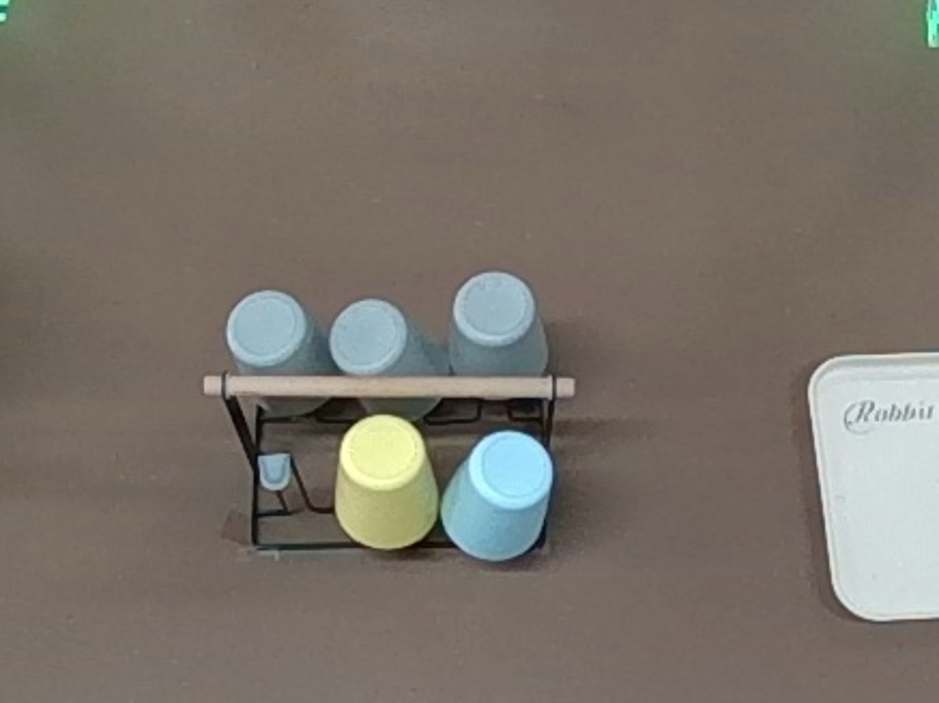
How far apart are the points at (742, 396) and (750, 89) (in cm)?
29.5
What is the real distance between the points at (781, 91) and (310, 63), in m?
0.418
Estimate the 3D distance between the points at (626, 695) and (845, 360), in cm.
33.6
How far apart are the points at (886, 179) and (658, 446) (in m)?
0.322
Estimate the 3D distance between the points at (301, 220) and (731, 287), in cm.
37.0
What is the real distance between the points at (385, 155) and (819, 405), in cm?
42.8
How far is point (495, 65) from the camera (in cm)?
123.5
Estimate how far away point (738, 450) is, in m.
1.134
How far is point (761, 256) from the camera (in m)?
1.189
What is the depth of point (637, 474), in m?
1.126
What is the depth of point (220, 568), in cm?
110.2
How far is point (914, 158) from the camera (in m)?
1.217
